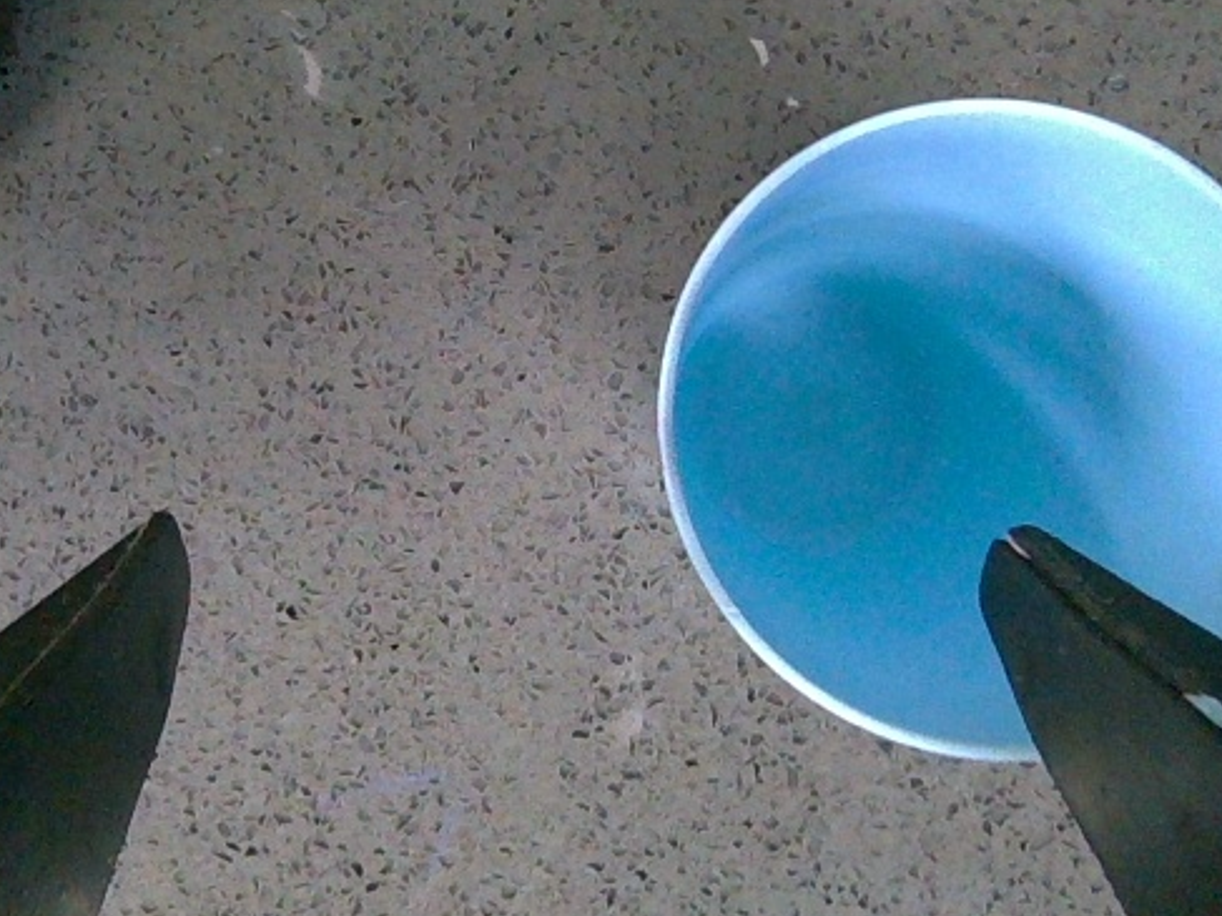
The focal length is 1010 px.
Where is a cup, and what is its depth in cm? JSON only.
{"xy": [917, 395], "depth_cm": 19.5}
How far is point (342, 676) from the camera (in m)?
0.199
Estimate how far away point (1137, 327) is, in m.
0.132
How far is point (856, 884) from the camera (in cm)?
18.9
